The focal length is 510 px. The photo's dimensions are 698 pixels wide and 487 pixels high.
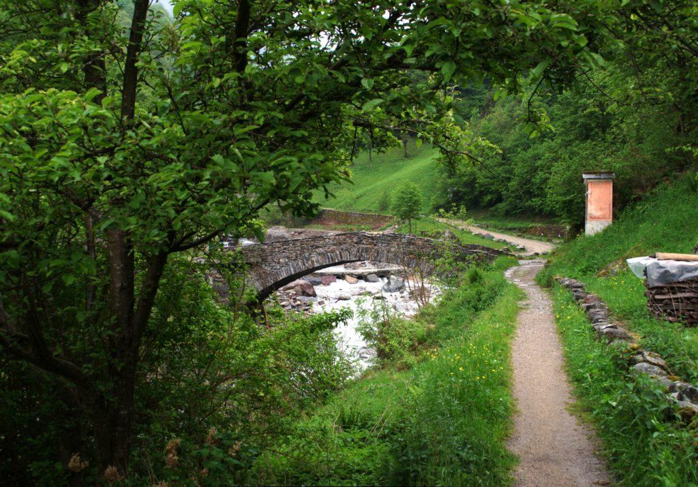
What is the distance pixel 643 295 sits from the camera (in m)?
8.47

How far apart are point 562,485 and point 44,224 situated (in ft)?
13.6

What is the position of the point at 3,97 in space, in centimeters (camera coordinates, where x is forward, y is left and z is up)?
(276, 188, 79)

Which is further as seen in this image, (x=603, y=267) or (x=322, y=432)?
(x=603, y=267)

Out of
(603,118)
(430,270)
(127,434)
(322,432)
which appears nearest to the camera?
(127,434)

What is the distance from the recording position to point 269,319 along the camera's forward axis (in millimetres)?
5734

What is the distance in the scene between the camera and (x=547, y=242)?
2842 cm

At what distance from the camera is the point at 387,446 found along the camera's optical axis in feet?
14.7

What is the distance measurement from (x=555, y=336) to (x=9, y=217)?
8.16 m

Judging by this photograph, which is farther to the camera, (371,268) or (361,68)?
(371,268)

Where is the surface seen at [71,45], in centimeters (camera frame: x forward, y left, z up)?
(358, 196, 140)

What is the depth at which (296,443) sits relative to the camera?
4.54 metres

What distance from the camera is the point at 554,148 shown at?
1120 inches

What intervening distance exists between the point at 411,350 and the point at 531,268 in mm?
8300

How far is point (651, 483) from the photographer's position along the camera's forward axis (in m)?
3.47

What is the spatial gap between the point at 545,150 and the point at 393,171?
25998mm

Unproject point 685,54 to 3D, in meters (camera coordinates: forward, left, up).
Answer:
(4.08, -2.70, 1.52)

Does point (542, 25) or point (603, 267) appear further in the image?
point (603, 267)

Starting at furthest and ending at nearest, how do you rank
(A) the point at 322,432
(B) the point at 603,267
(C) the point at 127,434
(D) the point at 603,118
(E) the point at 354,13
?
(D) the point at 603,118
(B) the point at 603,267
(A) the point at 322,432
(C) the point at 127,434
(E) the point at 354,13

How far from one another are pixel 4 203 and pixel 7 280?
2.00 feet

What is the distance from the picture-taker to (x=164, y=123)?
10.2ft

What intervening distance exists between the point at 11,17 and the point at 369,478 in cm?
467

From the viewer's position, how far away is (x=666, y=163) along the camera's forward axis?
16.2m
